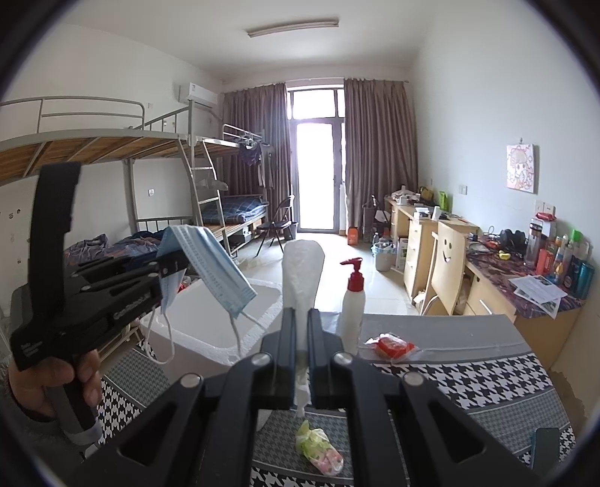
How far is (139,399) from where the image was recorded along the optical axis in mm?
266

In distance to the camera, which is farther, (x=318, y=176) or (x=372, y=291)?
(x=318, y=176)

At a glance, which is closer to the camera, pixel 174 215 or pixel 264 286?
pixel 264 286

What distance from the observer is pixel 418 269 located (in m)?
1.71

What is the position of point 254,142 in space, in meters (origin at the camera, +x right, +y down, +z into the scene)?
(-0.632, -1.526, 2.816)

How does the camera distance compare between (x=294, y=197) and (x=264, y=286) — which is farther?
(x=294, y=197)

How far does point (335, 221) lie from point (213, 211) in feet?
6.61

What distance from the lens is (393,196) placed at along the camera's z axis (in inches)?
112.22

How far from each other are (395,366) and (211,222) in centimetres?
287.6

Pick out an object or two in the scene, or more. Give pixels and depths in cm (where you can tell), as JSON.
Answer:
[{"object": "houndstooth-cloth table", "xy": [469, 378], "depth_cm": 29.3}, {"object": "white foam box", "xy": [225, 318]}, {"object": "thin white foam sheet", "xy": [302, 266]}, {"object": "red-capped pump bottle", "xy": [353, 300], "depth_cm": 35.3}, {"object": "mask", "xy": [214, 270], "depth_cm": 18.9}, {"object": "red packet", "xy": [392, 345], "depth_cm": 39.0}]

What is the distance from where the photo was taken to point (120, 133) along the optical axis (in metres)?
0.97

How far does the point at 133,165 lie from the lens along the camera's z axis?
195.9 centimetres

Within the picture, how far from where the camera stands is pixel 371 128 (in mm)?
3122

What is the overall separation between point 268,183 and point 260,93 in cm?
167.8

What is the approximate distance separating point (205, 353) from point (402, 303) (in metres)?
2.00

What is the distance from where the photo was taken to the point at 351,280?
0.36 m

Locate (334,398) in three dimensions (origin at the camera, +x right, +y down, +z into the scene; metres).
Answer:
(0.011, 0.047, 0.065)

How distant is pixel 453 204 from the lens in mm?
1978
